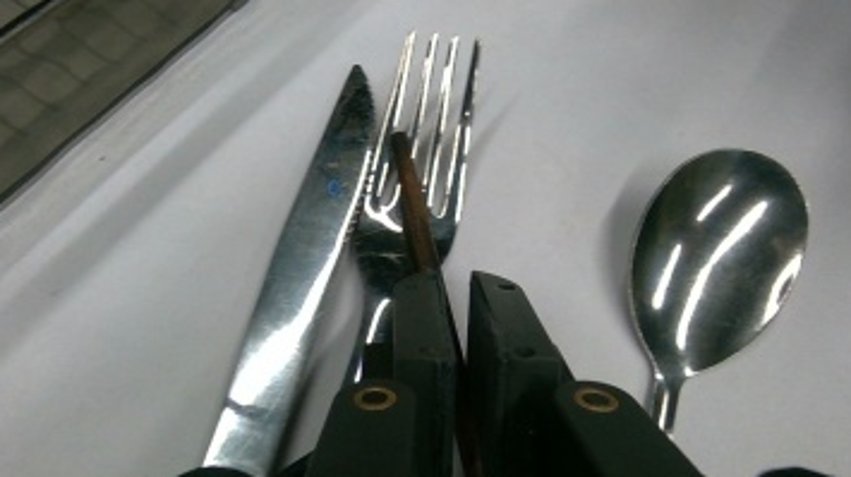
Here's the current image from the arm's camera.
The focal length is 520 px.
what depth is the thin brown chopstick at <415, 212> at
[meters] 0.121
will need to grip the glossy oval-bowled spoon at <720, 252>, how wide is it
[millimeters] 46
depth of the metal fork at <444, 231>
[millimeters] 123
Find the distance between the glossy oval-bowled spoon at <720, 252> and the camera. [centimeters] 10.9
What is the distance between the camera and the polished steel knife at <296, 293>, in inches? 4.4
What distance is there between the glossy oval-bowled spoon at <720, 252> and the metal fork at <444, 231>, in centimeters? 5.9
